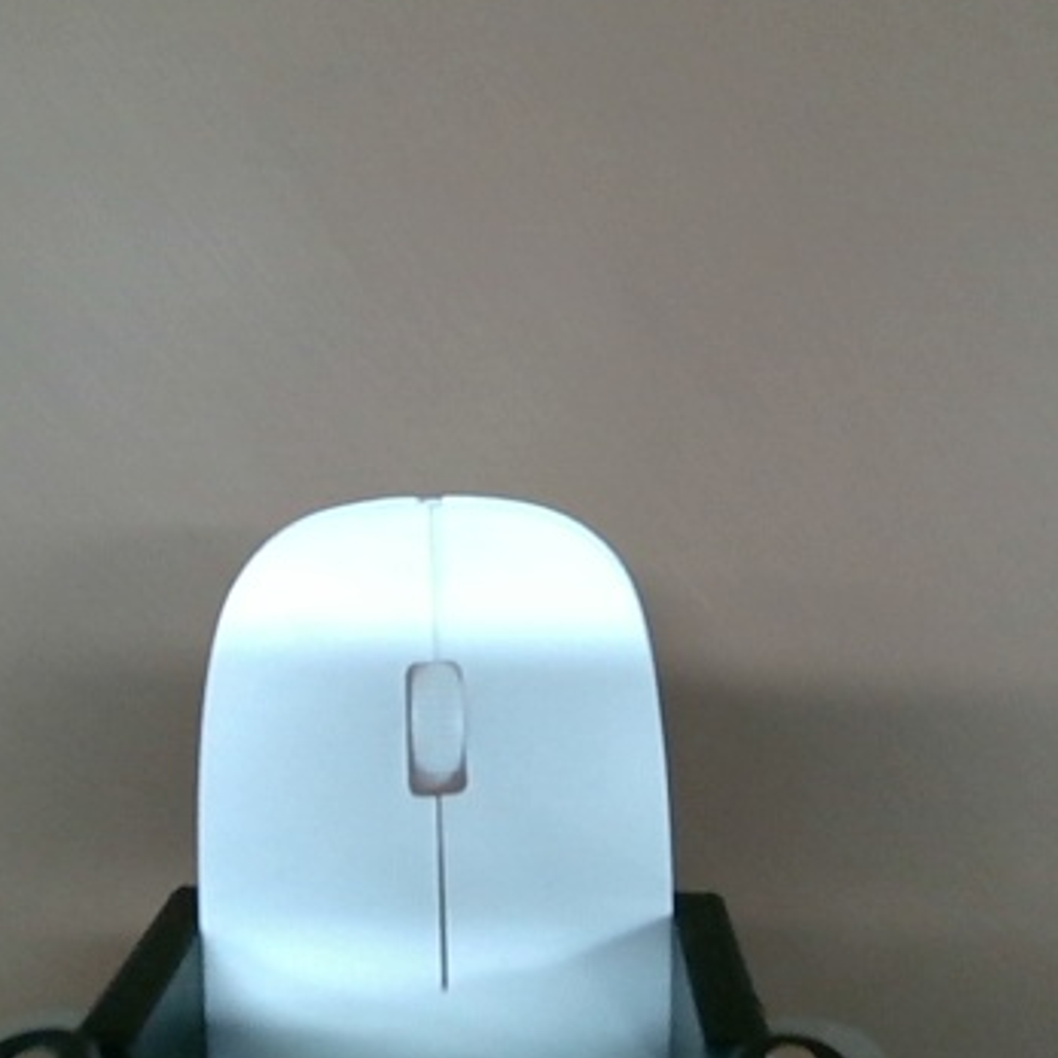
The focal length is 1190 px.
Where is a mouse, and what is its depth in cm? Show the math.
Position in the image: (437, 803)
Edges: (199, 858), (669, 858)
Apparent size = 669 − 199 = 470 px
Physical size ≈ 5.8 cm
Depth = focal length × physical size / apparent size = 1190 × 5.8 / 470 = 14.7 cm
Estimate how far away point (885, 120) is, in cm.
21.2
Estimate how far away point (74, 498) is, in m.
0.20
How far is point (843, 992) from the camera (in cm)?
20.9
